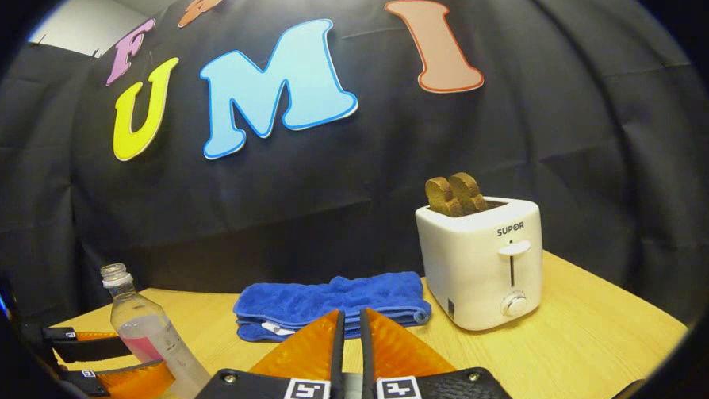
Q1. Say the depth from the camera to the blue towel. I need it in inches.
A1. It's about 14.8in away.

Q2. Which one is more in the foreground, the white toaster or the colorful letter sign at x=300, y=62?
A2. The nearer one is the white toaster.

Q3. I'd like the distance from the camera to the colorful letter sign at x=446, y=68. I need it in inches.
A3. Somewhere near 17.8in.

